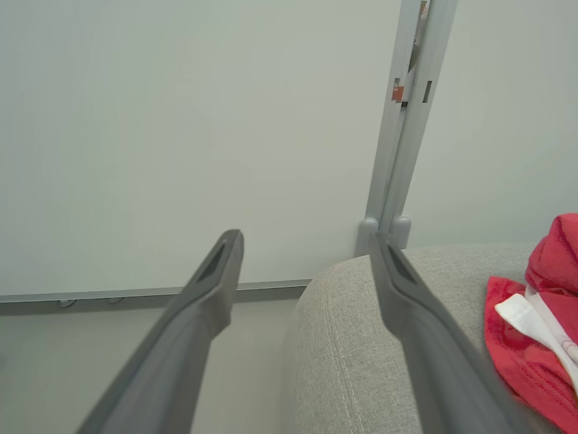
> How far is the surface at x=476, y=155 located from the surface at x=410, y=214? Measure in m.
I'd say 0.162 m.
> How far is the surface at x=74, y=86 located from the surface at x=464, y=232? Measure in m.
I'd say 0.754 m.
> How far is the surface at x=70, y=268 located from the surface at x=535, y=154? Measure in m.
I'd say 0.921 m.
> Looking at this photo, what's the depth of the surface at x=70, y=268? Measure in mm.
Its depth is about 612 mm.
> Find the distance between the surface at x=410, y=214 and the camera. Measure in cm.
63.3 cm, roughly.
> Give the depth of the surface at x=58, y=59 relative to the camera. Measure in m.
About 0.431 m.
